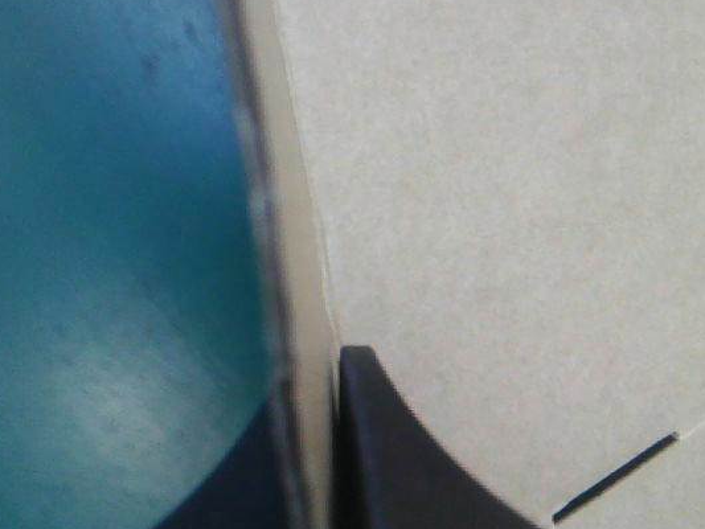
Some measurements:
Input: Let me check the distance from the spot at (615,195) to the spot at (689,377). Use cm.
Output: 7.4 cm.
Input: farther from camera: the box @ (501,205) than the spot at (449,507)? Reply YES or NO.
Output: YES.
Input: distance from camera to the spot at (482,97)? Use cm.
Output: 22.5 cm.
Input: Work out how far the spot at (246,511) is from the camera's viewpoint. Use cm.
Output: 7.1 cm.
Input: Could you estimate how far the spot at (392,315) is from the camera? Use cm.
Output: 23.4 cm.
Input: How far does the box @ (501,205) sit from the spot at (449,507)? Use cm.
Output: 17.2 cm.
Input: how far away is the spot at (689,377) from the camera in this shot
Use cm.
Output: 25.0 cm.
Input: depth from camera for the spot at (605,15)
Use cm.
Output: 22.5 cm.
